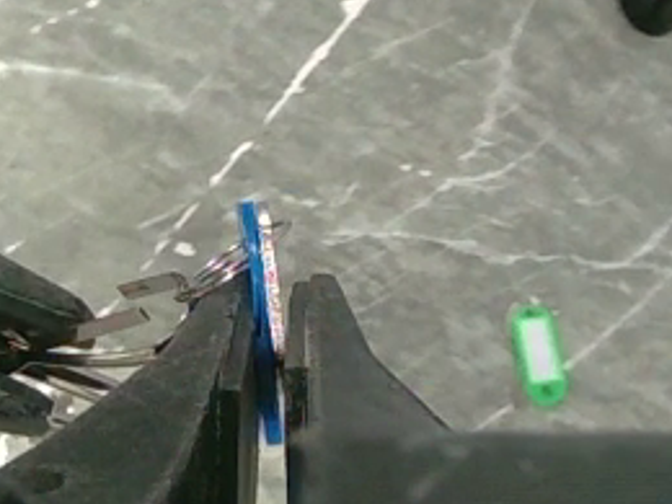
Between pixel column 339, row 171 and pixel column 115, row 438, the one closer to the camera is pixel column 115, row 438.
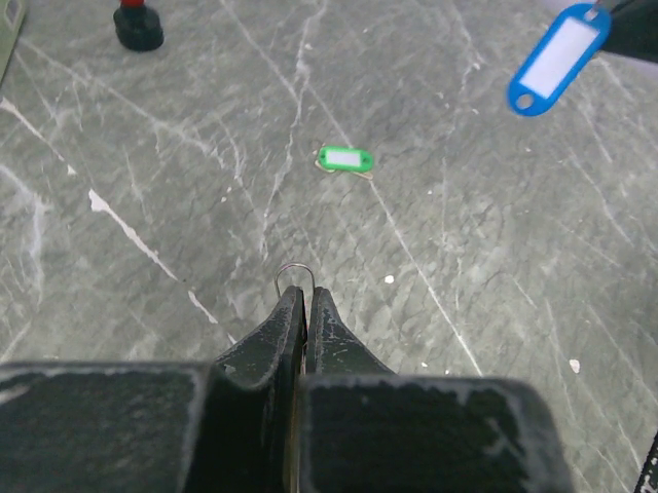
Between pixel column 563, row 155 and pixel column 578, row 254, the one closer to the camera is pixel column 578, row 254.
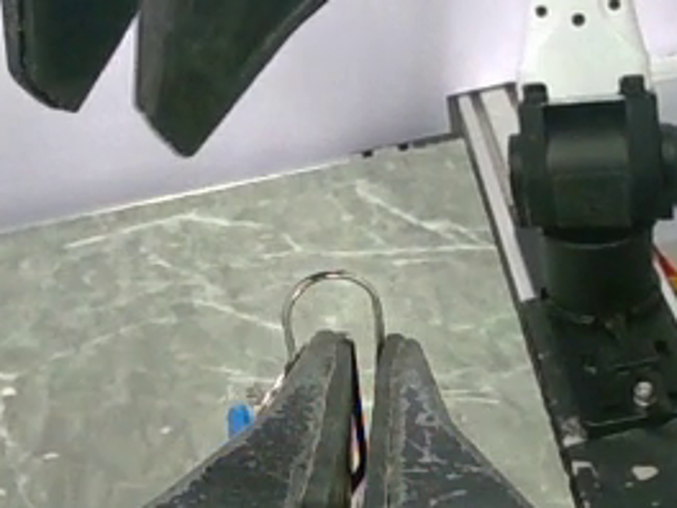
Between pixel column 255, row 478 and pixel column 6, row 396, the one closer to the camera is pixel column 255, row 478.
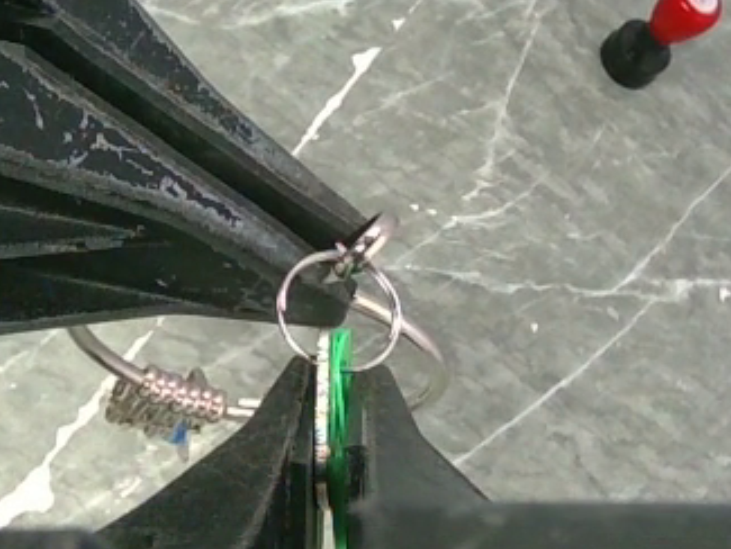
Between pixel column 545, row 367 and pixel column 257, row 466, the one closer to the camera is pixel column 257, row 466.
